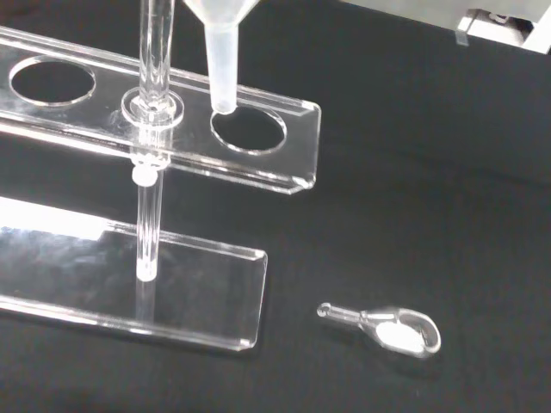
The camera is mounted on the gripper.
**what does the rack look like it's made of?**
it looks like clear plastic, probably acrylic.

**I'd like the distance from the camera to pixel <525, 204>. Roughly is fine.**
62 cm

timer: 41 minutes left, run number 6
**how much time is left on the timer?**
there are 41 minutes left.

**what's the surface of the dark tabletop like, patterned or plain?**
plain, no obvious pattern

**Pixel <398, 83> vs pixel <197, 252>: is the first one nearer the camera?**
Nope

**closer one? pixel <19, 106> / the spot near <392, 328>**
Pixel <19, 106>

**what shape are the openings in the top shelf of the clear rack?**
they're round holes.

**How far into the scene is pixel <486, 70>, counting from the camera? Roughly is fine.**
80 cm

